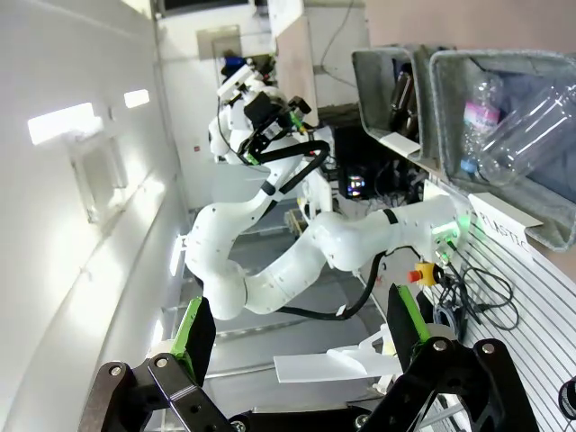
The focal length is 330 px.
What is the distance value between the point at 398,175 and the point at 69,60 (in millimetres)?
3021

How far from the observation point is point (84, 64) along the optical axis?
2460 millimetres

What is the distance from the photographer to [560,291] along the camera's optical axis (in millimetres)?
481

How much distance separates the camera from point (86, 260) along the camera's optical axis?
219.5 centimetres

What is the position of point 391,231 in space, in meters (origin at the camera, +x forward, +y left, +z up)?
(0.836, -0.273, -0.025)

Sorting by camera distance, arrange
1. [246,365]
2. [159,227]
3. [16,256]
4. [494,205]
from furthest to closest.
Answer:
[159,227] → [246,365] → [16,256] → [494,205]

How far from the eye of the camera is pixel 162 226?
412.6 centimetres

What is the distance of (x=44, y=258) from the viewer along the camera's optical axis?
66.38 inches

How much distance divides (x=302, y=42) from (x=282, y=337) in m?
2.773

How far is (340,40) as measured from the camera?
1941mm

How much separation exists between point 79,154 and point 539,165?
2.908 meters

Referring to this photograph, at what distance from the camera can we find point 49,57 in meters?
1.888

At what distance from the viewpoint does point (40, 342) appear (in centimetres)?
145.1

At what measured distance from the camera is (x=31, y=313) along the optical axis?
1.455m

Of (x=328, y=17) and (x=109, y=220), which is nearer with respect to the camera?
(x=328, y=17)

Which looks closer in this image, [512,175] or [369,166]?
[512,175]

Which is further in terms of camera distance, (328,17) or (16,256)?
(328,17)

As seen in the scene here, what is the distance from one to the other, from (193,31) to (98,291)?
4.506 meters

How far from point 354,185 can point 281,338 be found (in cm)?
181.0

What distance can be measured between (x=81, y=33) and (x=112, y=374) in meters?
3.554

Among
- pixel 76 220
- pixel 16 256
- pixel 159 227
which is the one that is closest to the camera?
pixel 16 256

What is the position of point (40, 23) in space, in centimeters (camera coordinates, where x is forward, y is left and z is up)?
(170.9, 196.9, 158.1)

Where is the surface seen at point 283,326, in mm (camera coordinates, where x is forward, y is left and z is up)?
(3469, 47, -1134)
